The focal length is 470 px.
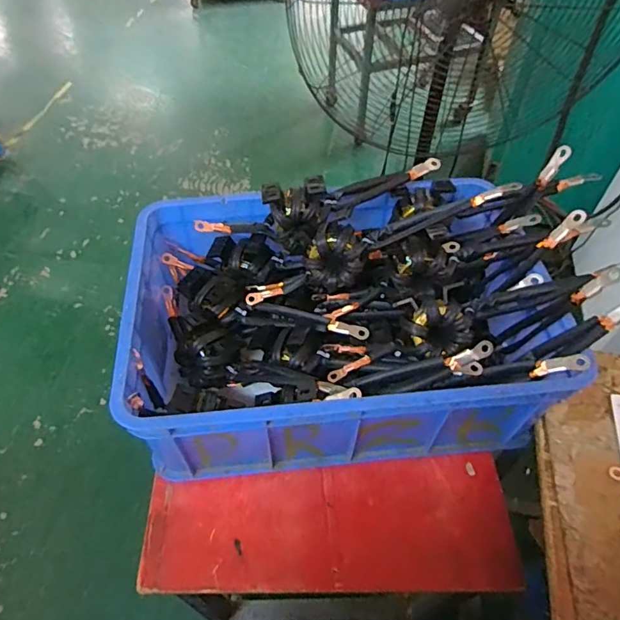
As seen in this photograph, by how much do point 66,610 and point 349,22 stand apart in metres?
2.575

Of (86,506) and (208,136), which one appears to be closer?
(86,506)

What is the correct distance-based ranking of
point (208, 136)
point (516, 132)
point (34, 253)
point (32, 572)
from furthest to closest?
point (208, 136)
point (34, 253)
point (516, 132)
point (32, 572)

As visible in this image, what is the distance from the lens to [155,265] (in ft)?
2.660

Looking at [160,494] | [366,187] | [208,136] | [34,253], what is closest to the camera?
[160,494]

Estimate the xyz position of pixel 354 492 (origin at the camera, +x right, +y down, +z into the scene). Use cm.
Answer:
(6.4, 26.7, 68.7)

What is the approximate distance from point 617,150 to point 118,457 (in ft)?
6.031

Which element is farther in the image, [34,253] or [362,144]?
[362,144]

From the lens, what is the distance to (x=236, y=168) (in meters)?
2.257

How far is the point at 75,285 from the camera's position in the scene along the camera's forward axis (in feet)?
5.963

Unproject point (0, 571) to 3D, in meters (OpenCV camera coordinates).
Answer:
(-0.817, 0.690, 1.198)

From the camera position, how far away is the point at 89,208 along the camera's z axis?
82.38 inches

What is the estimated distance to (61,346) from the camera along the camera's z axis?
163.5 centimetres

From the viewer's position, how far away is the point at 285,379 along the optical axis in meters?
0.688

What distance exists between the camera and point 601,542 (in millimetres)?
598

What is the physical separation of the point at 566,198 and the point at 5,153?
2.540m

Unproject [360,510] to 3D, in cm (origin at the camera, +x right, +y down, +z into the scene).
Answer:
(7.2, 28.7, 67.2)

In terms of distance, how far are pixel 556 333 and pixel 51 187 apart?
7.425 feet

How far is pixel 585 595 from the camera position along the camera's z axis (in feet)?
1.851

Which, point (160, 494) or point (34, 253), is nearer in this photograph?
point (160, 494)

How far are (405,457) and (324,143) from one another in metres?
1.966

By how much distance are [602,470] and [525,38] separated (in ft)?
4.729

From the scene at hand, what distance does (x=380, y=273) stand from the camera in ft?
2.540
